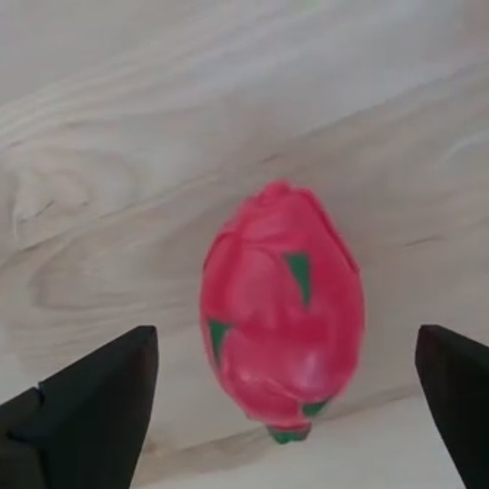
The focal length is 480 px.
Q: How far left or right, up or down, and forward or back must the fingertips move to reach the red strawberry-like fruit? Answer in a sentence.
A: For the jaws to reach the red strawberry-like fruit, they need to travel 2 mm left, 1 mm up and 11 mm forward.
